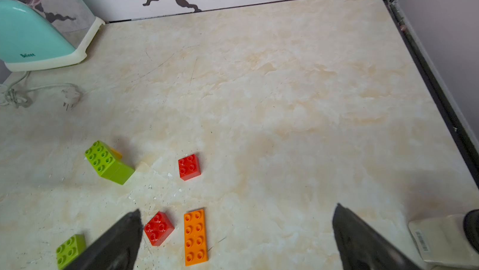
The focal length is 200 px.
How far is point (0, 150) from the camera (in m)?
0.48
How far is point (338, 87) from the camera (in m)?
0.40
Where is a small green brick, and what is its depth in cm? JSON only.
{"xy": [72, 247], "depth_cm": 31.5}
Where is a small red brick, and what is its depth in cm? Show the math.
Location: (159, 227)
Opposite edges: (150, 220), (166, 237)
Size in pixels = sqrt((166 - 150)^2 + (237 - 220)^2) = 23 px
True size ≈ 3.6 cm
Depth = focal length * true size / size in pixels = 200 * 3.6 / 23 = 31.3 cm
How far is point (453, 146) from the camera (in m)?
0.31
